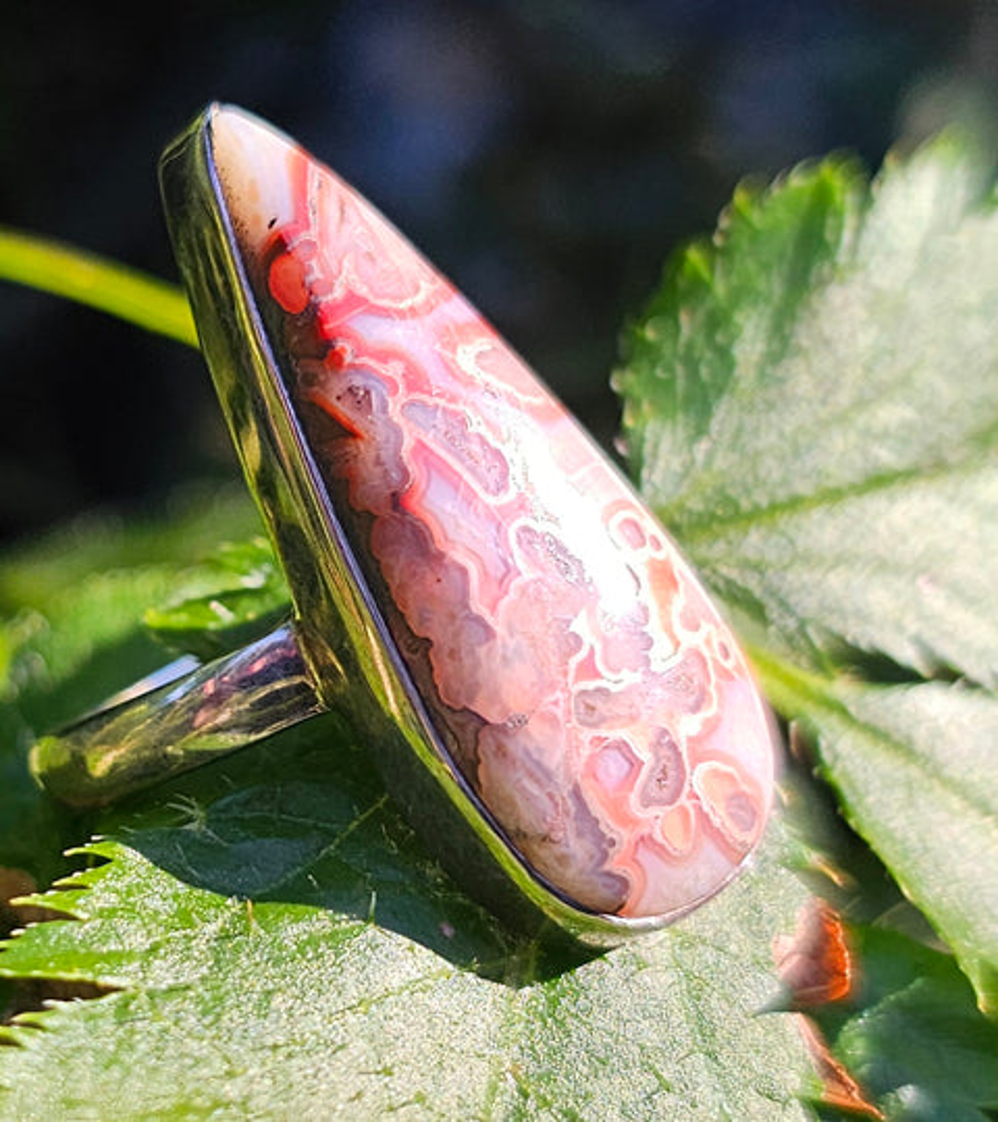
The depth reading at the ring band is 91 mm.
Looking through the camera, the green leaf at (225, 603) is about 99 mm away.
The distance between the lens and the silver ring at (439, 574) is 83 mm.
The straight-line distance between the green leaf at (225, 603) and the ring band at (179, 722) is 10 mm.
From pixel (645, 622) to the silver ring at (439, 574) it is 9 mm.
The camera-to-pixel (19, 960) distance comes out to 82 mm.
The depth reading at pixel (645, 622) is 86 mm.
